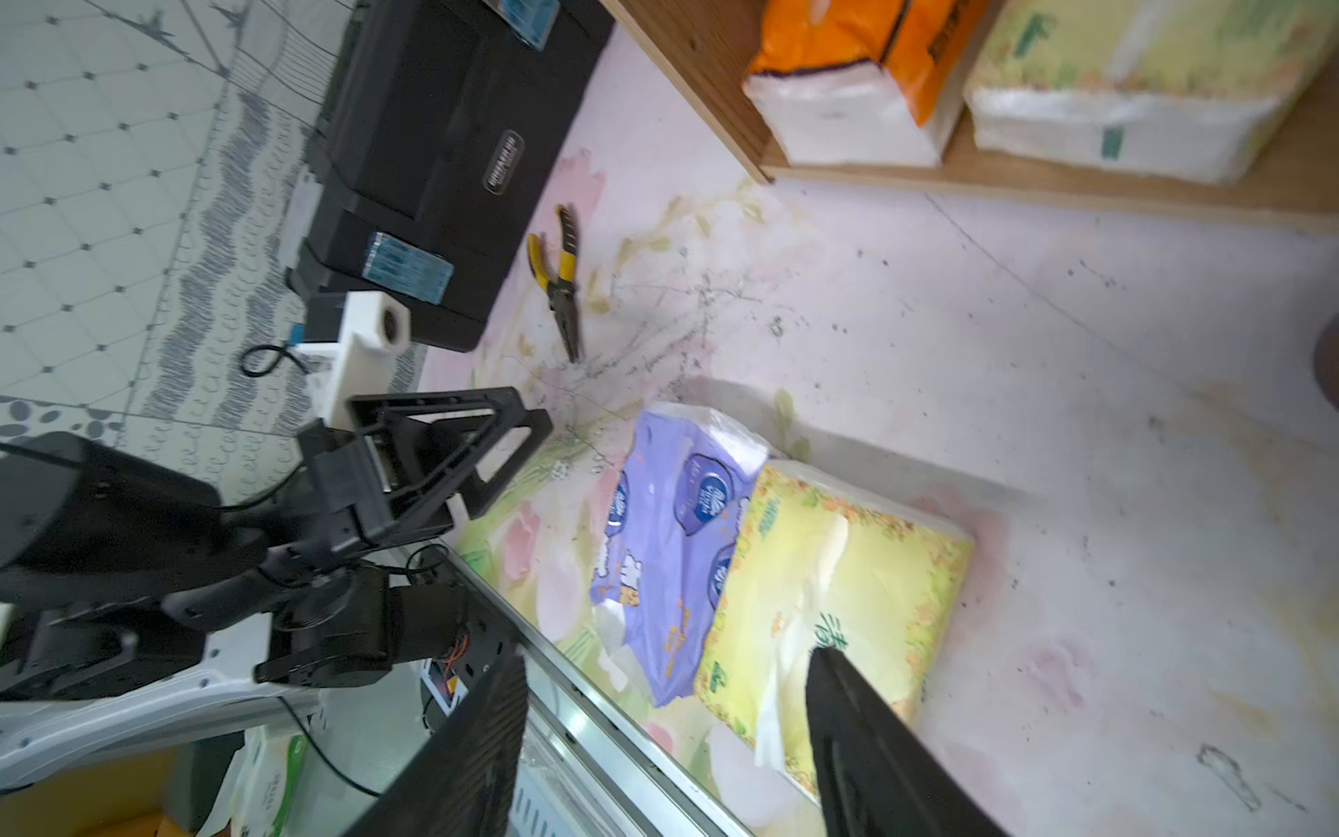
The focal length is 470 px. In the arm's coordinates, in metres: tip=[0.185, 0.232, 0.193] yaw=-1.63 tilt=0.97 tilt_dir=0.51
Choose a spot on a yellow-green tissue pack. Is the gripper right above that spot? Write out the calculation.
Yellow-green tissue pack: at (848, 568)
Where the gripper would land: (865, 622)
Offset right in the picture ≈ -0.004 m
Offset up in the picture ≈ 0.020 m
Picture right, in the arm's axes = (cos(yaw), sin(yaw)) = (cos(-1.63), sin(-1.63)) = (-0.059, -0.998)
Picture up, in the arm's axes = (-sin(yaw), cos(yaw)) = (0.998, -0.059)
Move = offset right · picture right + offset up · picture up = -0.004 · (-0.059, -0.998) + 0.020 · (0.998, -0.059) = (0.020, 0.003) m
Target = tip + move = (0.185, 0.232) + (0.020, 0.003) = (0.205, 0.235) m
Distance to move = √(0.020² + 0.003²) = 0.02022 m
Lined up (within 0.02 m)? 0.02022 ≥ 0.02, so no
